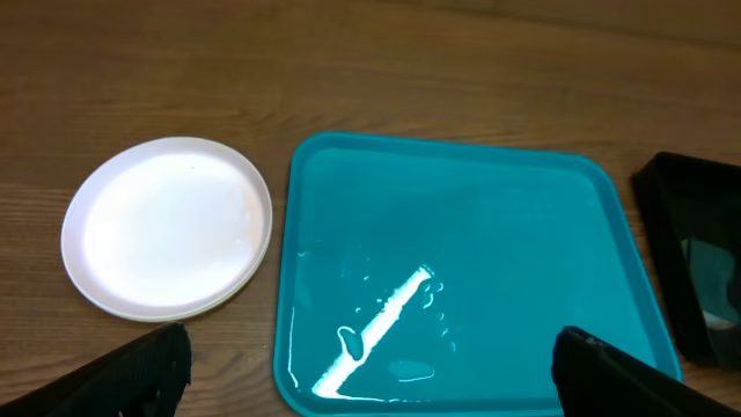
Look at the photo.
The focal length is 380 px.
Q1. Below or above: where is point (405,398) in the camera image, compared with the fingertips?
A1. below

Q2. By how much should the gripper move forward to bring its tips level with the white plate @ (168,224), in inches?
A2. 10.3 inches

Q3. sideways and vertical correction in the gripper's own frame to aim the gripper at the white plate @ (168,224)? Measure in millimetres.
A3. 207 millimetres to the left, 108 millimetres down

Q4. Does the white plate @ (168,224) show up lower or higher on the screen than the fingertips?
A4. higher

